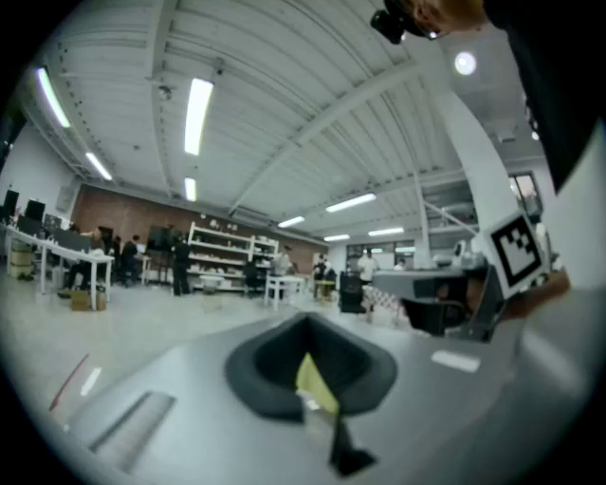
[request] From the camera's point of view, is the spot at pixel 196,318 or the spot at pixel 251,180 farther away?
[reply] The spot at pixel 251,180
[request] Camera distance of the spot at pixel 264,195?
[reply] Around 11.7 ft
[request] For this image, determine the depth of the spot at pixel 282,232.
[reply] Around 18.6 ft
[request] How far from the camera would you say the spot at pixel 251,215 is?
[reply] Around 14.9 ft
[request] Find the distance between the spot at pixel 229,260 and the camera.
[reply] Around 13.9 ft
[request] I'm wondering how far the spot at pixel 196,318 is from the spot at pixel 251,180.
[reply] Around 9.4 ft
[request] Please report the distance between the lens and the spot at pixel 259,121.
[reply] Around 4.9 ft
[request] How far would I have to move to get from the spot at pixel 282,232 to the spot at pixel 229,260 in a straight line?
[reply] Around 7.5 ft
